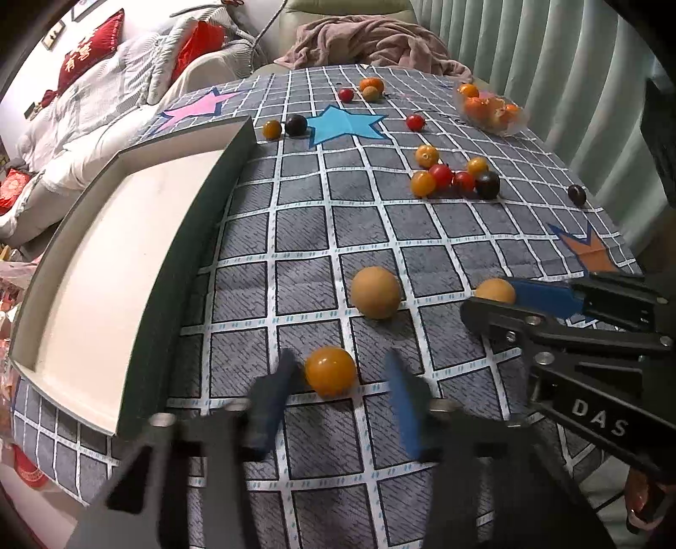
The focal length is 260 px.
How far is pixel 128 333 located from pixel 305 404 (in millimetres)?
125

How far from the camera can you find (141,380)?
0.091m

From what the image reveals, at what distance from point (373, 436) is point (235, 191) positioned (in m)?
0.200

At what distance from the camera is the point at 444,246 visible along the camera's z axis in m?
0.167

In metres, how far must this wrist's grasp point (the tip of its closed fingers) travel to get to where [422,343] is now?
0.044

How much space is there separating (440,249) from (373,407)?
110 millimetres

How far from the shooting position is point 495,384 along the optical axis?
4.65 inches

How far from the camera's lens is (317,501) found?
8.9 centimetres

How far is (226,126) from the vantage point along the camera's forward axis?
222 millimetres

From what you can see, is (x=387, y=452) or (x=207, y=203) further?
(x=207, y=203)

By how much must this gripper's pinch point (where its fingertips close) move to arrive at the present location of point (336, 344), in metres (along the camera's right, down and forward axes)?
(-0.002, -0.006, 0.001)

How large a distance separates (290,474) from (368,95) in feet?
1.420

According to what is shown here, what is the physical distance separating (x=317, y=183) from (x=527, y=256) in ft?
0.583

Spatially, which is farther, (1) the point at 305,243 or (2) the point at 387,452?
(1) the point at 305,243

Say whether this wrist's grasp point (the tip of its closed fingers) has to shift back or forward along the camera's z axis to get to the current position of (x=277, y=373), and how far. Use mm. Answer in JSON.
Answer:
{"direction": "back", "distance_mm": 33}

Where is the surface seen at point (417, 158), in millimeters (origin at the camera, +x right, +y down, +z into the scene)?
(72, -123, 216)

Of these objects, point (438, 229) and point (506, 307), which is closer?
point (506, 307)

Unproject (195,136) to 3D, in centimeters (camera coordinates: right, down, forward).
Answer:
(-16.4, -17.2, 22.4)

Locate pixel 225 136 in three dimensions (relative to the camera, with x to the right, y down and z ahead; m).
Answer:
(-0.125, -0.165, 0.227)

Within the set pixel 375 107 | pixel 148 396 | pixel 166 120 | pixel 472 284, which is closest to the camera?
pixel 148 396

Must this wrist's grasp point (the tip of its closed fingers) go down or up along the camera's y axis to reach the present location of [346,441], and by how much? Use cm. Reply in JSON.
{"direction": "down", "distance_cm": 3.6}

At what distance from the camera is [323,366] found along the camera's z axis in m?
0.108

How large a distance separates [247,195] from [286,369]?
0.492ft

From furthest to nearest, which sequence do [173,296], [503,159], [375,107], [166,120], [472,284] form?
[166,120] → [375,107] → [503,159] → [472,284] → [173,296]

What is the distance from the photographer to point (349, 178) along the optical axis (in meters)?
0.201

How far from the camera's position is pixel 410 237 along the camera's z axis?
0.170 metres

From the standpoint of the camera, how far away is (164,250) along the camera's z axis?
16.2 centimetres
